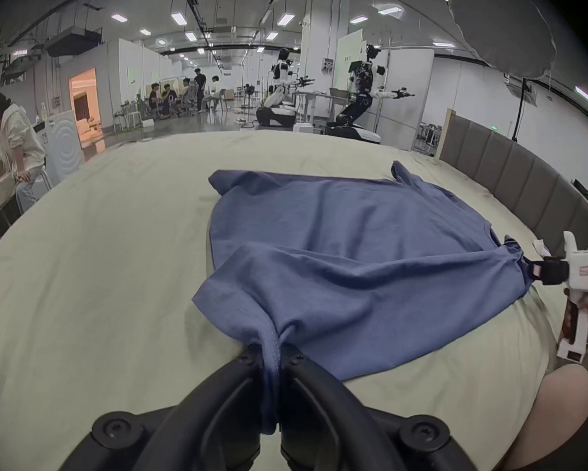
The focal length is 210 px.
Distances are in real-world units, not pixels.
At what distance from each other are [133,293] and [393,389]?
0.26m

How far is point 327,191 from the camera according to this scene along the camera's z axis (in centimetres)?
36.5

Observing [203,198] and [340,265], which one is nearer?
[340,265]

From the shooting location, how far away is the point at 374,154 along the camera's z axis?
0.79m

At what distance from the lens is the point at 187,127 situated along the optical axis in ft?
12.03

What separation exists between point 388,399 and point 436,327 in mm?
97

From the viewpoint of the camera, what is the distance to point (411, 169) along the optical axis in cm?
70.7

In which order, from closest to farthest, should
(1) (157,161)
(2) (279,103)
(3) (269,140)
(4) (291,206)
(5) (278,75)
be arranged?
(4) (291,206) < (1) (157,161) < (3) (269,140) < (5) (278,75) < (2) (279,103)

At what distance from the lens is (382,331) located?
0.17 metres

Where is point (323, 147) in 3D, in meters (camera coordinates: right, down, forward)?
(0.109, -0.318, 0.720)

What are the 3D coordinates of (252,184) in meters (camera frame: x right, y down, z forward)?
(-0.065, -0.084, 0.333)

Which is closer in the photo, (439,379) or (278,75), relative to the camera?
(439,379)

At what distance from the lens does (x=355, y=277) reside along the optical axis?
19.9cm

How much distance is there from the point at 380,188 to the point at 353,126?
8.366 ft

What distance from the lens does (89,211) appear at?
268 mm

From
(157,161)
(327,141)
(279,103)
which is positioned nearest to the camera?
(157,161)

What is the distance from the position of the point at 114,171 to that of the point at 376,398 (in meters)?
0.72

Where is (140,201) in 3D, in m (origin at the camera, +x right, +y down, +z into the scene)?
(-0.266, -0.066, 0.301)

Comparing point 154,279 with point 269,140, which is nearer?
point 154,279

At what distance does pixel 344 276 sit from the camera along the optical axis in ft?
0.65

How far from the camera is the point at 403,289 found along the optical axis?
0.676 feet

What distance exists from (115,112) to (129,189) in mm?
7059

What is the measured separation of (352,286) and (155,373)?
0.19m
